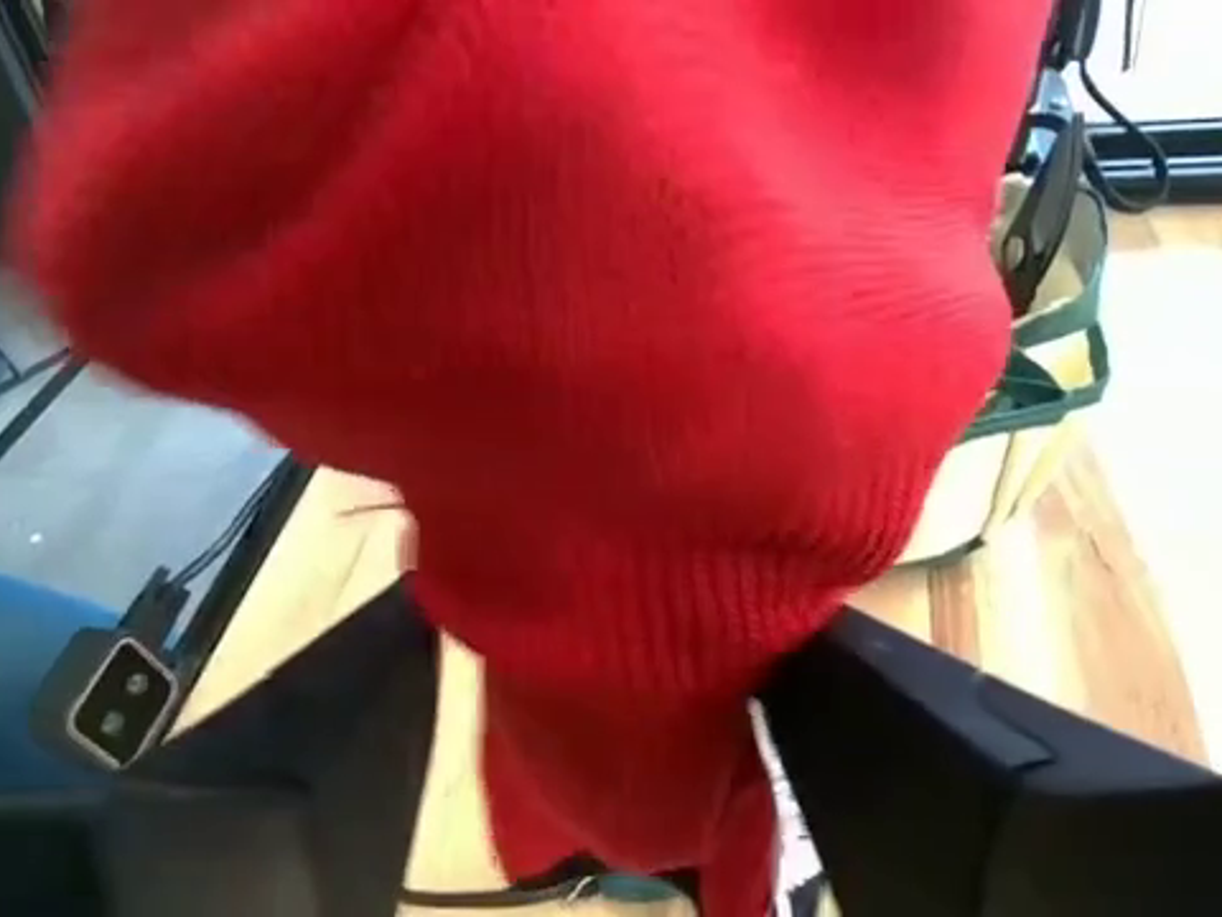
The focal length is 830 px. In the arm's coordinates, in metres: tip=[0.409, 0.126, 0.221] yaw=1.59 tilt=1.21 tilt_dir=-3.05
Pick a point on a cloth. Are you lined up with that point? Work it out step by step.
Cloth: at (568, 332)
Where the gripper would land, going straight down: below the image
Gap right in the image ≈ 0.003 m
Gap up in the image ≈ -0.016 m (measured parallel to the ground, though from here the point appears above the landing spot)
Image right, in the arm's axes = (cos(yaw), sin(yaw)) = (cos(1.59), sin(1.59)) = (-0.019, 1.000)
Image up, in the arm's axes = (-sin(yaw), cos(yaw)) = (-1.000, -0.019)
Move = gap right × image right + gap up × image up = 0.003 × (-0.019, 1.000) + (-0.016) × (-1.000, -0.019) = (0.016, 0.003) m
New position = tip + move = (0.409, 0.126) + (0.016, 0.003) = (0.425, 0.129) m
Length of the move = √(0.016² + 0.003²) = 0.016 m
Lined up (within 0.02 m)? 0.016 < 0.02, so yes
